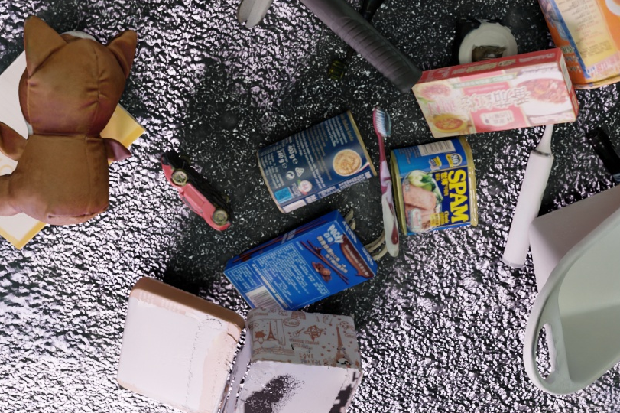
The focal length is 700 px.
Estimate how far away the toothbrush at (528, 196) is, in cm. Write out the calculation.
Edge pixels: (550, 124), (511, 267)
Actual span across the line of sight ≈ 16.9 cm
Span in the image = sqrt((550 - 511)^2 + (267 - 124)^2) = 148 px
Distance = focal length * actual span / span in the image = 700 * 16.9 / 148 = 79.9 cm
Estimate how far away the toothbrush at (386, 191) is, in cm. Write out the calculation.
Edge pixels: (380, 108), (395, 256)
Actual span across the line of sight ≈ 15.8 cm
Span in the image = sqrt((395 - 380)^2 + (256 - 108)^2) = 149 px
Distance = focal length * actual span / span in the image = 700 * 15.8 / 149 = 74.2 cm
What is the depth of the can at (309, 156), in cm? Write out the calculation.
Edge pixels: (265, 185), (363, 142)
Actual span across the line of sight ≈ 11.4 cm
Span in the image = sqrt((363 - 265)^2 + (185 - 142)^2) = 107 px
Distance = focal length * actual span / span in the image = 700 * 11.4 / 107 = 74.6 cm
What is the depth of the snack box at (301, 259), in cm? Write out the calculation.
Edge pixels: (241, 295), (360, 241)
Actual span across the line of sight ≈ 14.8 cm
Span in the image = sqrt((360 - 241)^2 + (295 - 241)^2) = 131 px
Distance = focal length * actual span / span in the image = 700 * 14.8 / 131 = 79.1 cm
